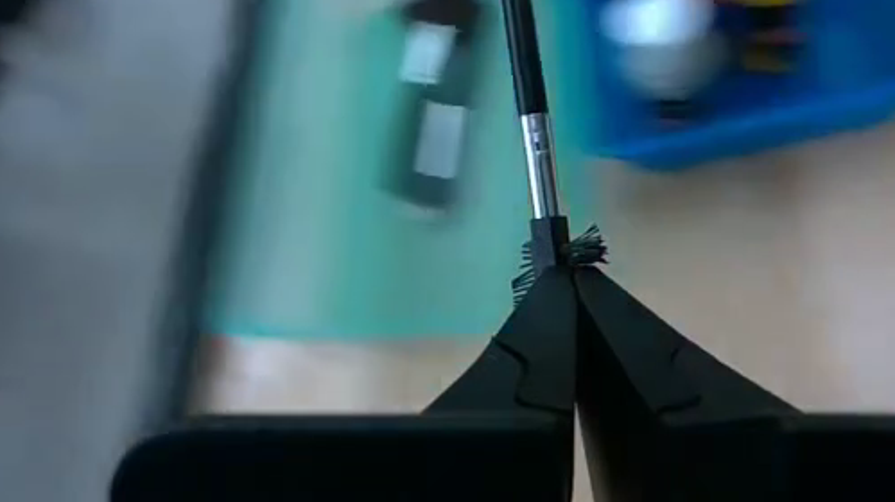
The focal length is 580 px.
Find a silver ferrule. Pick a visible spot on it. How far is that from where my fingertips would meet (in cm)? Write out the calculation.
Where the fingertips would meet: at (571, 290), depth ~ 11.0 cm
Silver ferrule: at (535, 122), depth ~ 11.0 cm
Ahead = object depth - fingertip depth = 11.0 - 11.0 = 0.0 cm
Right of the fingertips ~ -0.7 cm
Down from the fingertips ~ -3.2 cm
Total distance = sqrt(ahead**2 + right**2 + down**2) = sqrt(0.0**2 + (-0.7)**2 + (-3.2)**2) = 3.3 cm
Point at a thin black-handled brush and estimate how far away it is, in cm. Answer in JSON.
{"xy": [546, 253], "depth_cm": 10.5}
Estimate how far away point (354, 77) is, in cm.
40.7
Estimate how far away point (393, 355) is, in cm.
32.1
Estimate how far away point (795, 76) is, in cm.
29.1
